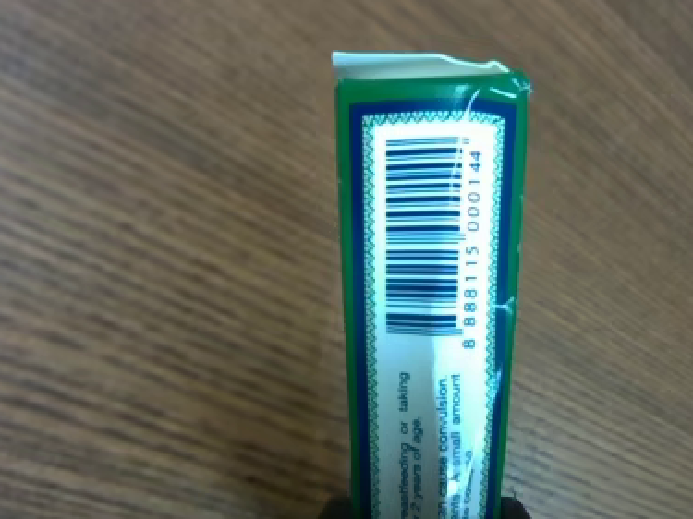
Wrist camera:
How long would the barcode be if I held it up to a ruler? (in centimeters)
It's 2.2 centimeters long.
Estimate the distance from the camera to the barcode. (in centimeters)
It's about 6.6 centimeters away.
